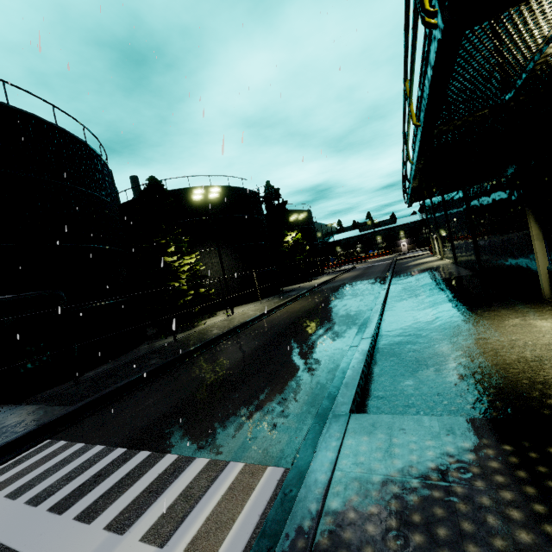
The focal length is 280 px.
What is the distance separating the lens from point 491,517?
2.50 meters

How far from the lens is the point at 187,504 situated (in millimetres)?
3764

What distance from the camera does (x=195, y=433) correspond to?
5566 mm

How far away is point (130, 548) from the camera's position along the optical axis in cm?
328

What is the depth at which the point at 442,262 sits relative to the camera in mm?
26875

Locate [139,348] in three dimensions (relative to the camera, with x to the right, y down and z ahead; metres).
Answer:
(-7.99, 4.21, 16.14)

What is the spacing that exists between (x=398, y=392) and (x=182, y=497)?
14.4ft

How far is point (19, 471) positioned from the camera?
5586mm

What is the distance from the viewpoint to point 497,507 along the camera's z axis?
258 cm

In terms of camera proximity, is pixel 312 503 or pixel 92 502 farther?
pixel 92 502

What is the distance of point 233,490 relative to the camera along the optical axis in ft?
12.6

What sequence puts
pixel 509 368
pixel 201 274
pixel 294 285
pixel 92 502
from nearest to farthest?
pixel 92 502
pixel 509 368
pixel 201 274
pixel 294 285

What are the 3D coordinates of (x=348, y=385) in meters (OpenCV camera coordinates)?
(1.47, 2.20, 5.57)

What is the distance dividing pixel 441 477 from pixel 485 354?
14.1ft

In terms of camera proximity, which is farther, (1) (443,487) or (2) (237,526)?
(2) (237,526)

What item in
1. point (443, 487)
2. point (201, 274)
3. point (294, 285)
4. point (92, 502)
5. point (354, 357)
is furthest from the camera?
point (294, 285)

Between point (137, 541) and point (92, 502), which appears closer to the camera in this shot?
point (137, 541)

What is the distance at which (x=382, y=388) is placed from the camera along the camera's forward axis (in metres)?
6.12

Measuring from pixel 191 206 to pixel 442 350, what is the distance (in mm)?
24465

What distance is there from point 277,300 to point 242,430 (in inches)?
806

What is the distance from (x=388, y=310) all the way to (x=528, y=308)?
557 cm

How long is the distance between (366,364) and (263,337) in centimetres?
644

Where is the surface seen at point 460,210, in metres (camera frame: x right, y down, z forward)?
(12.33, -4.36, 18.48)
